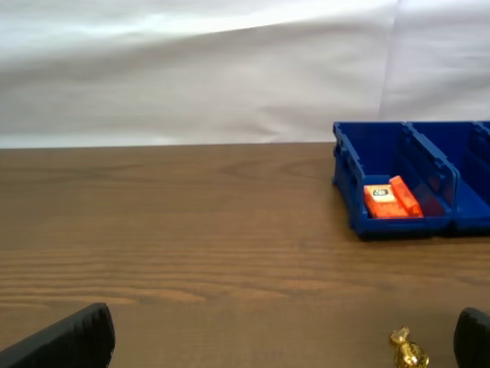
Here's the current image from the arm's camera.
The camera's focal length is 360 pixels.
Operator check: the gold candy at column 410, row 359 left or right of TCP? I'd say right.
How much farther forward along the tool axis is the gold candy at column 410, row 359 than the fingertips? Roughly 11.3 cm.
